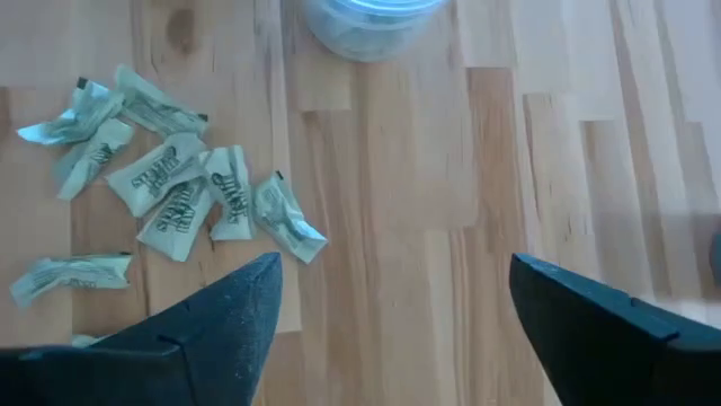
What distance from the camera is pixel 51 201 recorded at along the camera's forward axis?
215 millimetres

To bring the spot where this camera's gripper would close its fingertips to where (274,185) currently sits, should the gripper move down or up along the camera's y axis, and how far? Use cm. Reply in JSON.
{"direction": "up", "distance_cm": 3.0}

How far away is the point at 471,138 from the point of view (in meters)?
0.267

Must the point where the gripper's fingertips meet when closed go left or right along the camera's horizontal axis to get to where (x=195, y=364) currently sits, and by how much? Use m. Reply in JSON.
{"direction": "left", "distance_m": 0.040}

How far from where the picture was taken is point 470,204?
0.860 feet

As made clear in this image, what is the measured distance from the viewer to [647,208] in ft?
0.941

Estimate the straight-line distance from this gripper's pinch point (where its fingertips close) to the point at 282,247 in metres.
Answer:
0.143

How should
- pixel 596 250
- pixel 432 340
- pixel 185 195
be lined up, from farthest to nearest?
pixel 596 250
pixel 432 340
pixel 185 195

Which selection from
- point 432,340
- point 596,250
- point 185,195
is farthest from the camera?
point 596,250

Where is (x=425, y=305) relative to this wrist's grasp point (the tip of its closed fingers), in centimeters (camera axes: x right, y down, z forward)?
(3.0, 5.0, 14.0)

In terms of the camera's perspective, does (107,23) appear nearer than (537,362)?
Yes

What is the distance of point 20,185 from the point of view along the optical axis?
0.214 m

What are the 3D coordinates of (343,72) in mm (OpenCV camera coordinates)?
(-16, -92, 256)

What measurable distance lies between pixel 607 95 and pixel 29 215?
0.411 meters

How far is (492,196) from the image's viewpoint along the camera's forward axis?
266 millimetres

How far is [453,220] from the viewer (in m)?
0.259

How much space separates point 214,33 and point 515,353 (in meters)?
0.302

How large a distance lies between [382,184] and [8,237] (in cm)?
22.5

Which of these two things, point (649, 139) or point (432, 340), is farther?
point (649, 139)

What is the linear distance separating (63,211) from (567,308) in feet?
0.863

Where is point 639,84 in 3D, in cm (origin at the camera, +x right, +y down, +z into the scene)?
(22.5, -9.9, 29.8)

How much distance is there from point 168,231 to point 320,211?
93mm

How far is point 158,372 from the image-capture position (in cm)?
5.3

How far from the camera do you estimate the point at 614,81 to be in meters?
0.294

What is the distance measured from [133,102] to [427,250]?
8.32 inches

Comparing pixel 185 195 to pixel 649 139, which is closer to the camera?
pixel 185 195

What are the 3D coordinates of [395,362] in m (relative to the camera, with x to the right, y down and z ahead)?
(0.020, 0.105, 0.241)
